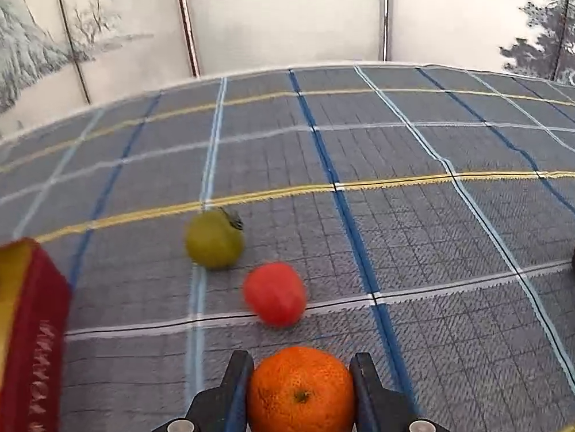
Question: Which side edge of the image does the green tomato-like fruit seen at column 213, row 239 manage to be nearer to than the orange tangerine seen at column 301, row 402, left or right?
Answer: Left.

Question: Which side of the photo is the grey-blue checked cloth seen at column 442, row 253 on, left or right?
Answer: Right.

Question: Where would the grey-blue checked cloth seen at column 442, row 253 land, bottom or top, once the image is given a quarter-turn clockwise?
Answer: Bottom.

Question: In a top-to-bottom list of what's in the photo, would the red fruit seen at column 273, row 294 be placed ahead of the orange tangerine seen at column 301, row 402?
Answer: Yes.

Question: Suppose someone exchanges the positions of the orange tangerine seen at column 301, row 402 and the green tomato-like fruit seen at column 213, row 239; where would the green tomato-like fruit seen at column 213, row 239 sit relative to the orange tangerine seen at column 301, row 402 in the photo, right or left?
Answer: Right.

